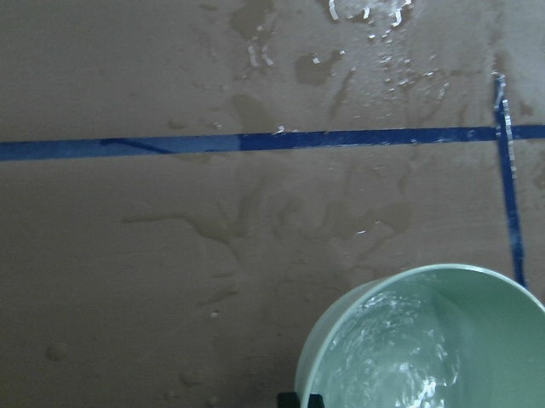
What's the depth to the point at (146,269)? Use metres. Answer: It's roughly 0.214 m from the lens.
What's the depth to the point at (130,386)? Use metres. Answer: It's roughly 0.209 m from the lens.
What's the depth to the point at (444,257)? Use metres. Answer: It's roughly 0.259 m from the lens.
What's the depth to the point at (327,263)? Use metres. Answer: It's roughly 0.239 m from the lens.
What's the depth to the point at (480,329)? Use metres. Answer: It's roughly 0.204 m from the lens.
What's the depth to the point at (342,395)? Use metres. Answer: It's roughly 0.200 m from the lens.
